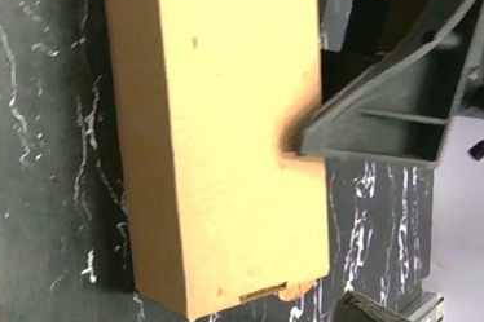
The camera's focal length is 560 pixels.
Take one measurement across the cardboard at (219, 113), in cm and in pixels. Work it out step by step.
Physical span ≈ 9.8 cm
Edge pixels: (118, 120), (315, 107)
Span in pixels = √((315 - 118)² + (120 - 107)²) = 197 px
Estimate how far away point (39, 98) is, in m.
0.242
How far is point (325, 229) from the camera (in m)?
0.296
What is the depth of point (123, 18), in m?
0.250
